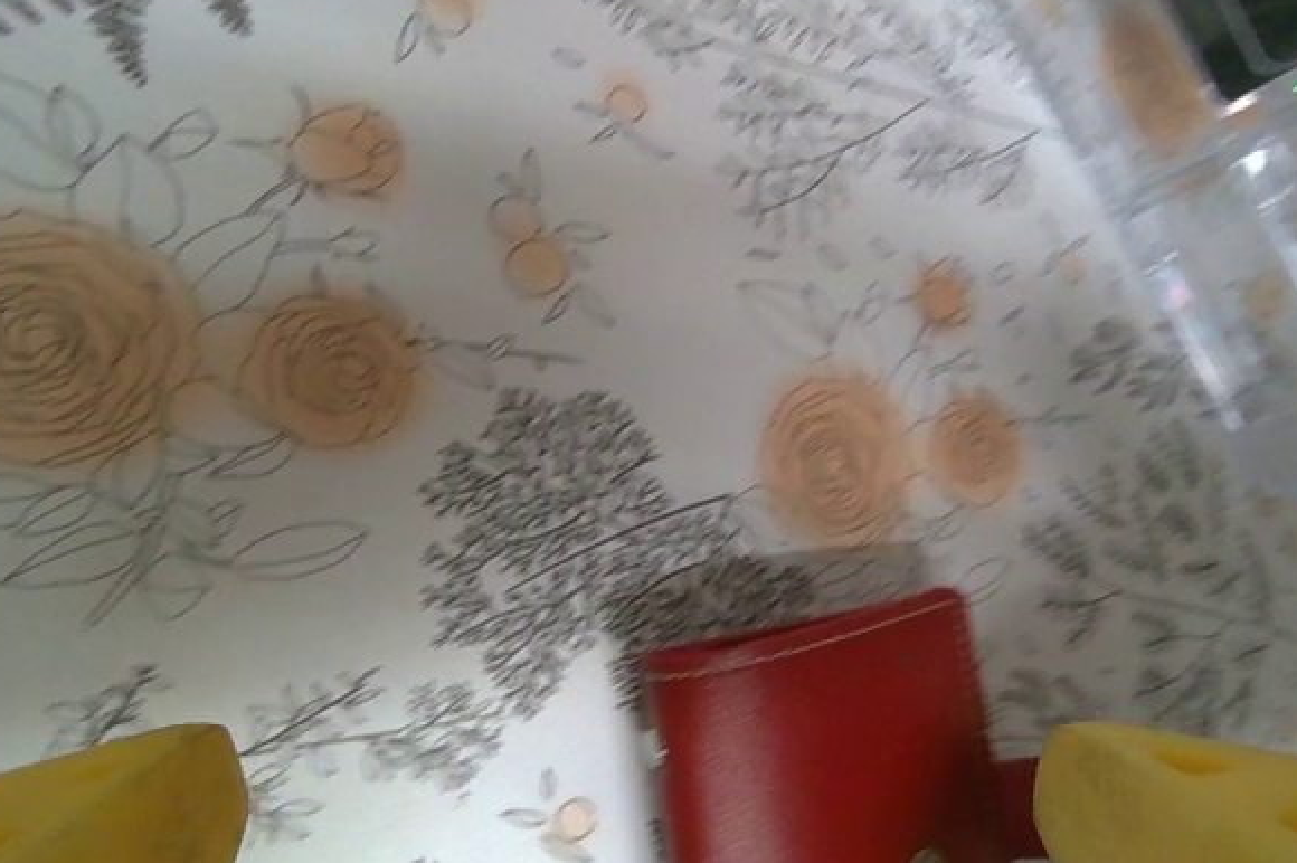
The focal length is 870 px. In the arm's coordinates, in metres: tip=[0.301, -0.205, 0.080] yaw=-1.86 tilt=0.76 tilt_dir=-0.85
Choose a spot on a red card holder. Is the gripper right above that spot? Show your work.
Red card holder: pixel (844, 817)
Spot straight below the gripper: (496, 695)
Gap right in the picture: about 0.060 m
Gap up in the picture: about -0.024 m
Picture right, in the arm's axes = (cos(yaw), sin(yaw)) = (cos(-1.86), sin(-1.86)) = (-0.285, -0.958)
Picture up, in the arm's axes = (-sin(yaw), cos(yaw)) = (0.958, -0.285)
Move = gap right * picture right + gap up * picture up = 0.060 * (-0.285, -0.958) + (-0.024) * (0.958, -0.285) = (-0.040, -0.051) m
Target = tip + move = (0.301, -0.205) + (-0.040, -0.051) = (0.261, -0.256) m
Length of the move = sqrt((-0.040)^2 + (-0.051)^2) = 0.065 m
Lined up (within 0.02 m)? 0.065 >= 0.02, so no
